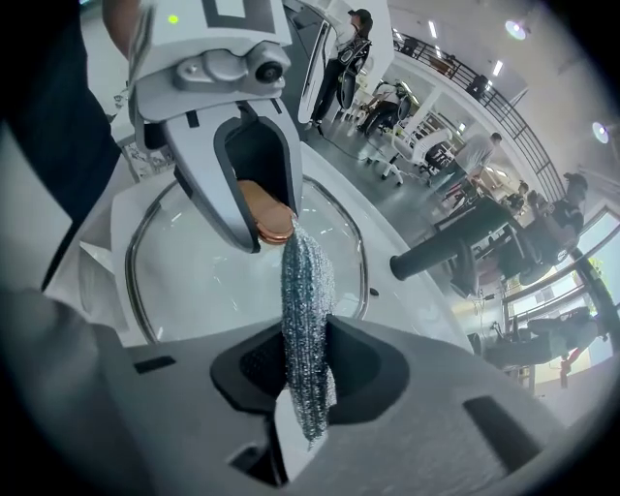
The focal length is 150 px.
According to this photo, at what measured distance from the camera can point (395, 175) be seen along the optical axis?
187.1 cm

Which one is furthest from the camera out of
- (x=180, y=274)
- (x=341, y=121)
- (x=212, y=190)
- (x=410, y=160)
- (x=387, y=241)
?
(x=341, y=121)

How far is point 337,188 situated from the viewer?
0.953 ft

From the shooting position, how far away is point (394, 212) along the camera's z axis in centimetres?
141.8

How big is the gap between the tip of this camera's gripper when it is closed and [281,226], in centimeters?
6.8

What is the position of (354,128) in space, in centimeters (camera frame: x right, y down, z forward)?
(84.4, -227.8, 240.2)

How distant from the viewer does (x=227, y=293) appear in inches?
6.08

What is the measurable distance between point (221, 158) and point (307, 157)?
0.288 m

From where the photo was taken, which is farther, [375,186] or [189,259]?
[375,186]

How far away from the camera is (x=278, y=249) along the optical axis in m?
0.196

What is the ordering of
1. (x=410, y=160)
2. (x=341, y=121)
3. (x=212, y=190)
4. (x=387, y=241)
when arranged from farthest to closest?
(x=341, y=121)
(x=410, y=160)
(x=387, y=241)
(x=212, y=190)

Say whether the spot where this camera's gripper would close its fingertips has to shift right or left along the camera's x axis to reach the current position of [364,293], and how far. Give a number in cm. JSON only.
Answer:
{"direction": "right", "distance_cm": 7.9}

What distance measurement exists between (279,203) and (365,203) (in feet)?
0.732

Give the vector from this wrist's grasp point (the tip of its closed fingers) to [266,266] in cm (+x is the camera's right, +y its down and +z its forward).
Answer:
(-5.1, -2.1, 7.6)

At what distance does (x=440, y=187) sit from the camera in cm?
266.5

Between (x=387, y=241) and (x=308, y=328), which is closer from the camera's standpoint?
(x=308, y=328)

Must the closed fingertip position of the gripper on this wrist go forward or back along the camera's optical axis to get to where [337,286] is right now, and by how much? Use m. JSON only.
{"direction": "forward", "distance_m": 0.081}

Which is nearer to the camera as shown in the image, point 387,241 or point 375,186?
point 387,241

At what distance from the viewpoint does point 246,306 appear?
0.154 metres

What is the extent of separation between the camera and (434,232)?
1553 mm

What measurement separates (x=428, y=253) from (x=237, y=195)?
24.0 centimetres

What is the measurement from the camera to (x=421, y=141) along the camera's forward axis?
3.776ft

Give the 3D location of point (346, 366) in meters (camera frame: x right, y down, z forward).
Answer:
(0.020, 0.072, 0.068)

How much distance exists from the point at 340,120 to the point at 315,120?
1333 mm

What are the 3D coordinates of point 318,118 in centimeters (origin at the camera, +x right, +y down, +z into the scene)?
(8.6, -162.9, 157.0)

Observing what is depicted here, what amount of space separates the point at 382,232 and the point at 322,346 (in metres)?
0.249

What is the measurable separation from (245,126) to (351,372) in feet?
0.585
